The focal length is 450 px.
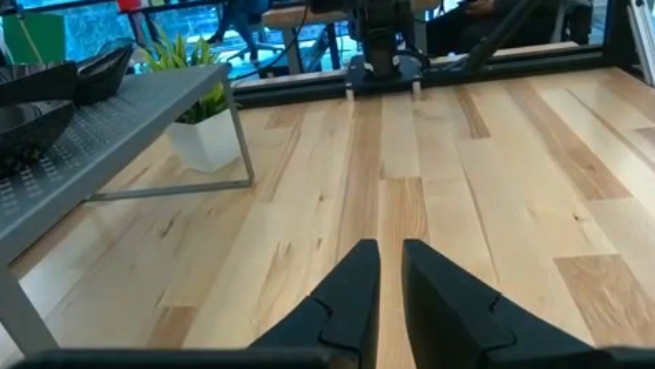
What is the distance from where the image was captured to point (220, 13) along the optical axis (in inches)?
163.95

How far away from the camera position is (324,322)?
0.07 m

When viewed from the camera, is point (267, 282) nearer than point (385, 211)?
Yes

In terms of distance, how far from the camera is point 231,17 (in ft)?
13.66

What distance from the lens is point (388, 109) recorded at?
2.148 ft

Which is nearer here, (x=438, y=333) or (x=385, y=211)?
(x=438, y=333)

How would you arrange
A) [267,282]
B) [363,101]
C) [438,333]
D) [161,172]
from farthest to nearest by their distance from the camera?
[363,101], [161,172], [267,282], [438,333]

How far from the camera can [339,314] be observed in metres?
0.07

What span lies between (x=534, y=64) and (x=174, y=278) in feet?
1.99

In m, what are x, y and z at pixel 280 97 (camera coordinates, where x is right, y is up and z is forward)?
(-0.079, 0.147, 0.758)

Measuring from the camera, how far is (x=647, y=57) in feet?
1.90

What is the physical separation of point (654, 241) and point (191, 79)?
1.310ft

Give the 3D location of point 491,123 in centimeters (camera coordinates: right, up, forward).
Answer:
(20.6, 7.7, 54.9)

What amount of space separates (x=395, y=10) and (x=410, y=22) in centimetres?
3.5

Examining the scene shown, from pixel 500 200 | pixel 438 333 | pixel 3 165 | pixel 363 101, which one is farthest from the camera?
pixel 363 101

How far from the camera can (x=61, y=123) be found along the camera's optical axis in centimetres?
27.0

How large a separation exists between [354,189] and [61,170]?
0.892ft

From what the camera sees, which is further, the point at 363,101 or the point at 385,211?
the point at 363,101

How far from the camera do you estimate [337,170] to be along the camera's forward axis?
506 mm

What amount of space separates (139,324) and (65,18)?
472.5cm

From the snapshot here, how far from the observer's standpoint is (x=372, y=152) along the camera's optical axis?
532 mm

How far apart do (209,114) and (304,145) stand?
0.410 feet

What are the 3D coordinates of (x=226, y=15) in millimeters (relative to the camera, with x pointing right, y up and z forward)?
(-932, 1558, 4166)
